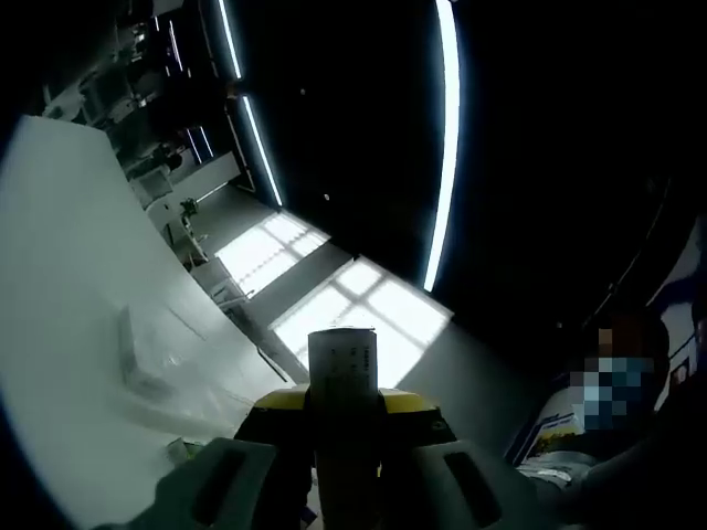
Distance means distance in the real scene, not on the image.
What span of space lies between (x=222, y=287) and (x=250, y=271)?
897 millimetres

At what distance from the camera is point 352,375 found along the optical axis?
0.305 feet

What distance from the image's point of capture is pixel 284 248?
13.323ft

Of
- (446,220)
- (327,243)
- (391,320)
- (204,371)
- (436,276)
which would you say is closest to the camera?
(204,371)

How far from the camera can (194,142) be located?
4138 mm

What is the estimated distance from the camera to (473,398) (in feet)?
6.816

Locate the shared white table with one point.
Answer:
(77, 276)

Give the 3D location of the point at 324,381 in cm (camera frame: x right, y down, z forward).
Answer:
(-1.1, 4.3, 9.3)

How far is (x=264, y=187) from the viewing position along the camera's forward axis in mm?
5021

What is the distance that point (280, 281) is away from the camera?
355.7 centimetres

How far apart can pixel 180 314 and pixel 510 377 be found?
3.043m

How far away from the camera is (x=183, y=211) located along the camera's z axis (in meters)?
2.949

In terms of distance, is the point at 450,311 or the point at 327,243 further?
the point at 327,243

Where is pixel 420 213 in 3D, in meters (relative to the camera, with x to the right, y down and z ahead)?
(0.820, -0.781, 2.560)

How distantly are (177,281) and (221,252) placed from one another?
4.132 meters

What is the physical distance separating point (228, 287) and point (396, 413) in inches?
133.94

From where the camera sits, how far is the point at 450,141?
1.323 m

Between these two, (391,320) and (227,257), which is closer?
(391,320)
